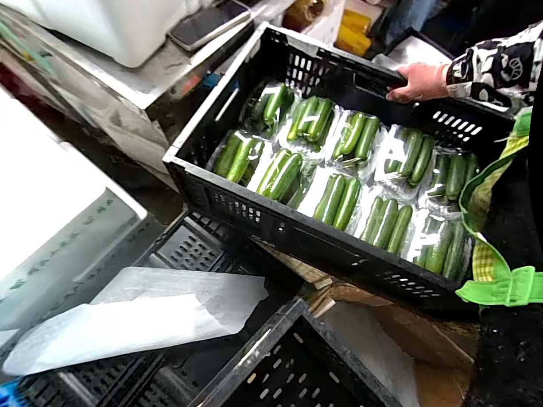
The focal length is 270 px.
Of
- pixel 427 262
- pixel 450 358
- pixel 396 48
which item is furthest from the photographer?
pixel 396 48

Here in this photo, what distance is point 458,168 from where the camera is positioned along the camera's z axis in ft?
1.919

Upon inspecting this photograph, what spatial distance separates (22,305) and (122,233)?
284mm

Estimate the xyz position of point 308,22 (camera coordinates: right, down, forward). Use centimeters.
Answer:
(14.5, -71.6, 106.1)

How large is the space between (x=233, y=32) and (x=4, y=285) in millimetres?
742

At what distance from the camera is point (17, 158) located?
953 millimetres

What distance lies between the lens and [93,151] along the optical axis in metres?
1.147

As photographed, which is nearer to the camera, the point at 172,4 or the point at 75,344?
the point at 172,4

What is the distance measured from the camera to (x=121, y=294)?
686mm

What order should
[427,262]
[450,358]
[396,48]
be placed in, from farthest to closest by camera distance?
[396,48] → [450,358] → [427,262]

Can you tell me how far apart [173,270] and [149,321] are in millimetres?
131

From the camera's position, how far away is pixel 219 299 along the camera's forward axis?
701 millimetres

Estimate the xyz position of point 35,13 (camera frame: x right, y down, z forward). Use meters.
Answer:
(-0.440, -0.354, 0.499)

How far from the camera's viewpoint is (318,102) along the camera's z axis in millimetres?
620

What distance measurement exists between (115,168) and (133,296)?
73.4 cm

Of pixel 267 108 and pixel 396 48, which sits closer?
pixel 267 108

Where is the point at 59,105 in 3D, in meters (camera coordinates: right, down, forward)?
(-0.745, -0.346, 0.943)

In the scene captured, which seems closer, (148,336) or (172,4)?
(172,4)

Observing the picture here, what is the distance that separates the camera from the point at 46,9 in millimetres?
475

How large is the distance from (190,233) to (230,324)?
271 millimetres

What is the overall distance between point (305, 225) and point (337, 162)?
230 millimetres

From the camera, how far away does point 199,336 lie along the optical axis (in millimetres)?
636

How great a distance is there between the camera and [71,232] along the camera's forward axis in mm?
662
